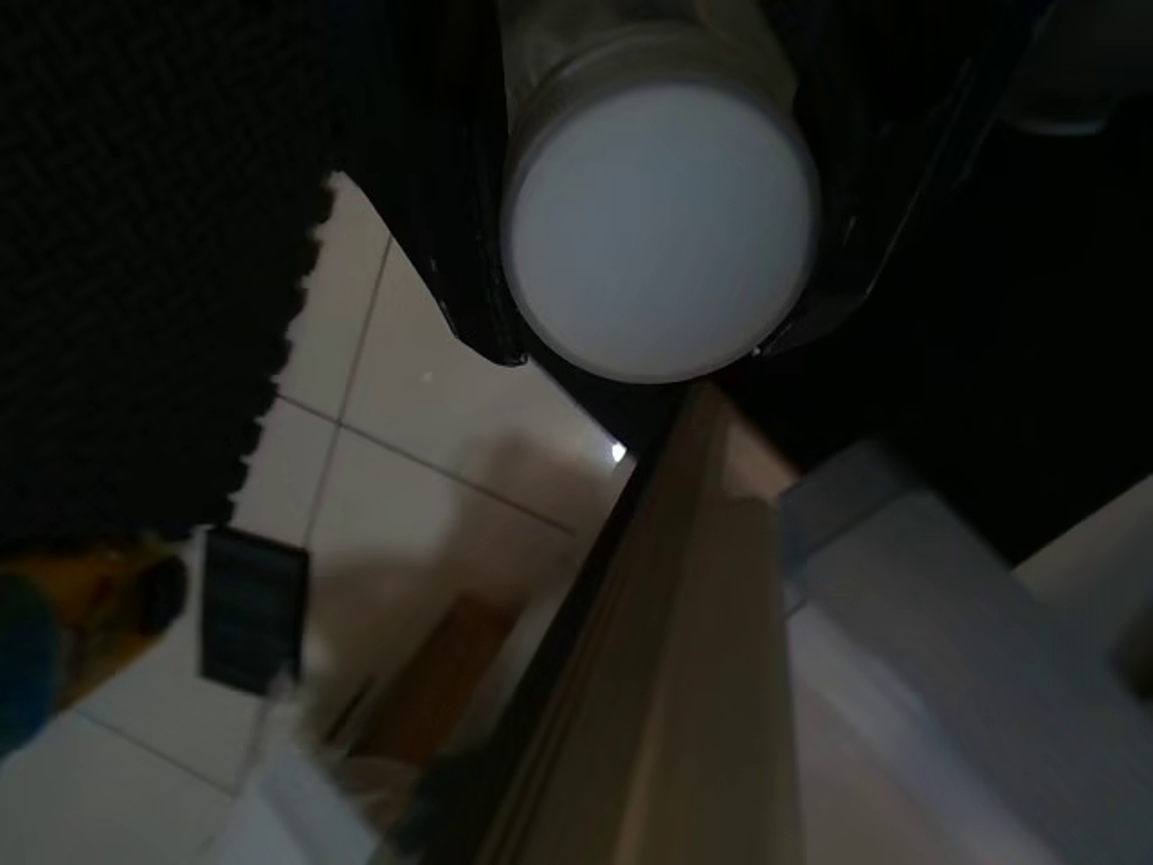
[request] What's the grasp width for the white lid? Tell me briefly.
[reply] Maybe 1.2 inches.
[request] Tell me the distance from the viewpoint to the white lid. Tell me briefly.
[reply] Estimated at 2.7 inches.
